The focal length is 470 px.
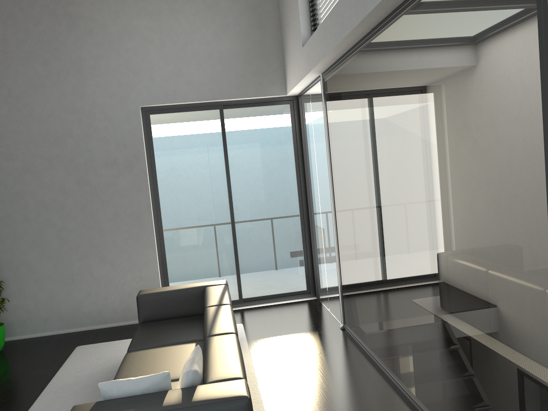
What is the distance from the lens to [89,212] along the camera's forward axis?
5.85m

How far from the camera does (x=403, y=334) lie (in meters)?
3.43

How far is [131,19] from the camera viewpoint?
5784 mm

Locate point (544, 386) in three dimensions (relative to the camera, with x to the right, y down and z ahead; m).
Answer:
(1.12, 0.75, 1.96)

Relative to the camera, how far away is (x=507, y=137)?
2032 mm

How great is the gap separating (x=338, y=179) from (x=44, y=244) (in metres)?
3.70

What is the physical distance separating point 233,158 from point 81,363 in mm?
2964

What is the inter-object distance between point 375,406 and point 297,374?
848mm

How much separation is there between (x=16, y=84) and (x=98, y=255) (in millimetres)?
2246

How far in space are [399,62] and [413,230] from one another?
3.55 ft

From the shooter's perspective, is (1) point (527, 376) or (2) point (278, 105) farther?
(2) point (278, 105)

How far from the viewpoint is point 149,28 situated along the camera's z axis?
5820 mm

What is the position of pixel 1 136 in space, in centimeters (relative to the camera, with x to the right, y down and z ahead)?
(-324, -83, 566)

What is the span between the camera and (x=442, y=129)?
2566mm

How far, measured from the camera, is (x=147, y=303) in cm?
471

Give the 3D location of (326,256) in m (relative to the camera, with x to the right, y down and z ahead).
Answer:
(0.62, 0.60, 5.60)

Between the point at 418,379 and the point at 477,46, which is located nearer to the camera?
the point at 477,46

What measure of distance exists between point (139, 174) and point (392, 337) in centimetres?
371

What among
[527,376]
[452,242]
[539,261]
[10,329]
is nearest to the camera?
[539,261]

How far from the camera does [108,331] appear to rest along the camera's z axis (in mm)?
5780

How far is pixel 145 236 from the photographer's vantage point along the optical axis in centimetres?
597

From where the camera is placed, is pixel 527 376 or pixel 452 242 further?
pixel 452 242

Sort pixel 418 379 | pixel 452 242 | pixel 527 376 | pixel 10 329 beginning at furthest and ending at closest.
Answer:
pixel 10 329, pixel 418 379, pixel 452 242, pixel 527 376
